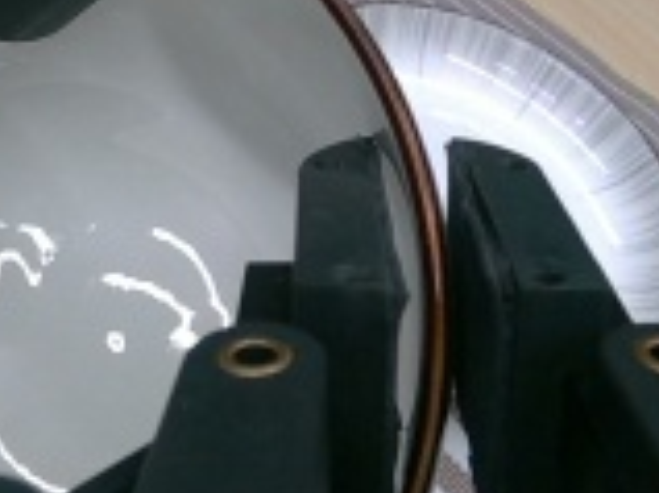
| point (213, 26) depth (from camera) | 0.108 meters. |
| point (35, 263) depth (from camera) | 0.148 meters. |
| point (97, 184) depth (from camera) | 0.142 meters. |
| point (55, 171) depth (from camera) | 0.144 meters. |
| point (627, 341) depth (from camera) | 0.066 meters. |
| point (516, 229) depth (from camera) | 0.079 meters. |
